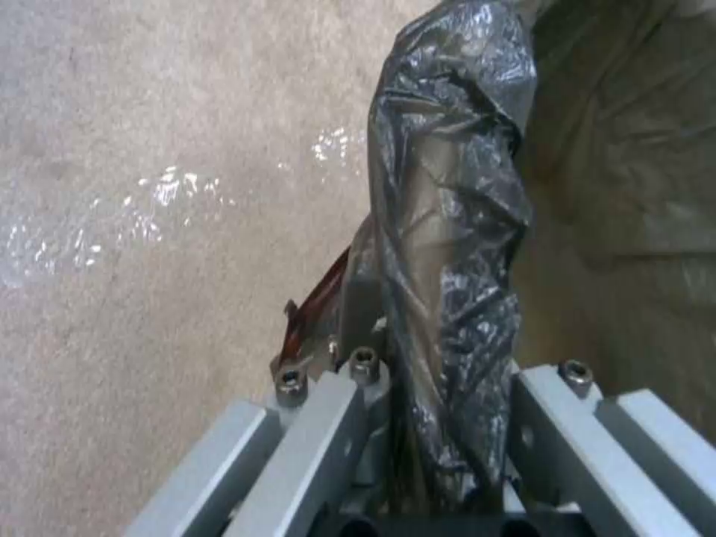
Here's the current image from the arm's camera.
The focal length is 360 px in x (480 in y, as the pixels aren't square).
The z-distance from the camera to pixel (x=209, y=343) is thirteen inches.
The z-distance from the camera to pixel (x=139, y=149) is twelve inches.
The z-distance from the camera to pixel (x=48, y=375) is eleven inches.
